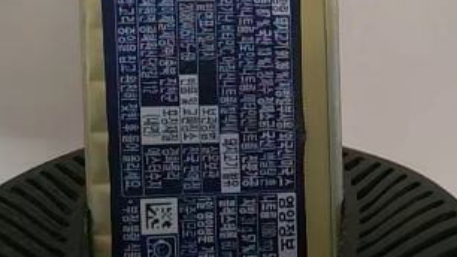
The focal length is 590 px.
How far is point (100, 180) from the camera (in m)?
0.10
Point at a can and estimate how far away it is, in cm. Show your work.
Location: (212, 105)
Edges: (85, 152), (339, 142)
Size in the image = √((339 − 85)² + (152 − 142)²) = 254 px
Actual size ≈ 4.5 cm
Depth = focal length × actual size / size in the image = 590 × 4.5 / 254 = 10.5 cm
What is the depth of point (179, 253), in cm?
10.4
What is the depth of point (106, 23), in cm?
10.2
